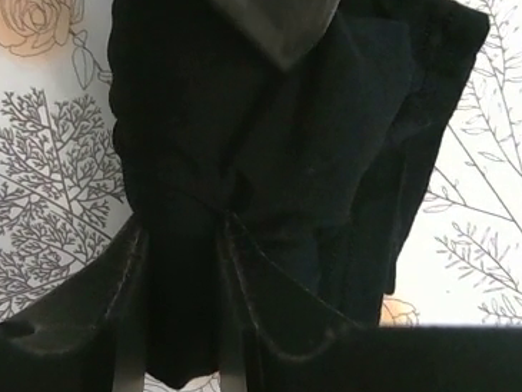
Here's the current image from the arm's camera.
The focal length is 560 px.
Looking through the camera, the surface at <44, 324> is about 7.5 cm away.
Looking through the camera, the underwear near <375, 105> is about 12.9 cm away.
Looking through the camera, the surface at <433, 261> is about 18.4 cm away.
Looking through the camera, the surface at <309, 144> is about 12.2 cm away.
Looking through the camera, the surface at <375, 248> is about 15.6 cm away.
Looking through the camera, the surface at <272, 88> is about 11.5 cm away.
